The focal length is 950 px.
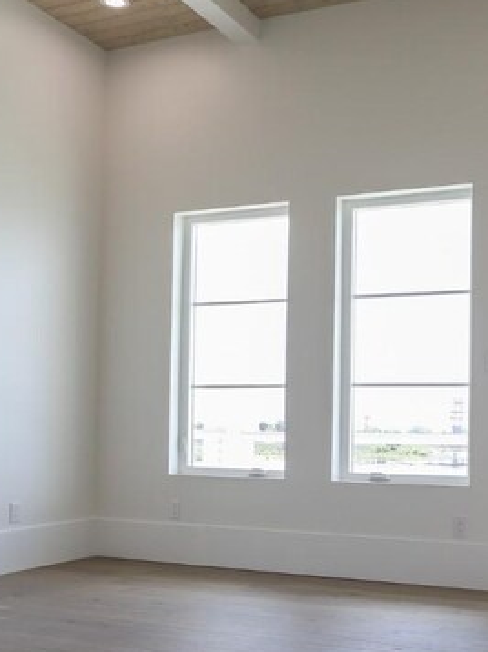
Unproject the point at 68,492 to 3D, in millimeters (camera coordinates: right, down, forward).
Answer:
(-1110, 1064, 6297)

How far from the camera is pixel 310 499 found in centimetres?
566

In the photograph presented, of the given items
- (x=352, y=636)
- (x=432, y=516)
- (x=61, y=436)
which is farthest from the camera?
(x=61, y=436)

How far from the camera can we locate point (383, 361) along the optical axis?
18.4 feet

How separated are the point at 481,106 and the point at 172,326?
8.04 ft

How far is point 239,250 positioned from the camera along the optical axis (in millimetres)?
6224

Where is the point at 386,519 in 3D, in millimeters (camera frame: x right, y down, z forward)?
(823, 1106, 5400)

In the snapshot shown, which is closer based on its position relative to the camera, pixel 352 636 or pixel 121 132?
pixel 352 636

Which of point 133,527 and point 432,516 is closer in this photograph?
point 432,516

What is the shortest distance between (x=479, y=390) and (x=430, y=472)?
0.58m

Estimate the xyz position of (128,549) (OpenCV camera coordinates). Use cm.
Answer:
(-73, 144, 631)

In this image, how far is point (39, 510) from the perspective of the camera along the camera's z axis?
607 centimetres

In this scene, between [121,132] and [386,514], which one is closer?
[386,514]

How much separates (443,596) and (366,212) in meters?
2.30

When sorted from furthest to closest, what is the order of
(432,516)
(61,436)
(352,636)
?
(61,436)
(432,516)
(352,636)

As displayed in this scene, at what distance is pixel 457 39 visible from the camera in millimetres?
5381

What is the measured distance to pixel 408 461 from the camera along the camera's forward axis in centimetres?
547

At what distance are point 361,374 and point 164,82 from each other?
2424 mm

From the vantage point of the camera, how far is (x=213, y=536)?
5.97 m

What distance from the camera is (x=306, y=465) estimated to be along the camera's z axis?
5.70 metres

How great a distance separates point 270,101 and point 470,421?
7.88 feet

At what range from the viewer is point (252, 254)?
6165 mm

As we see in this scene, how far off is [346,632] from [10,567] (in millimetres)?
2486
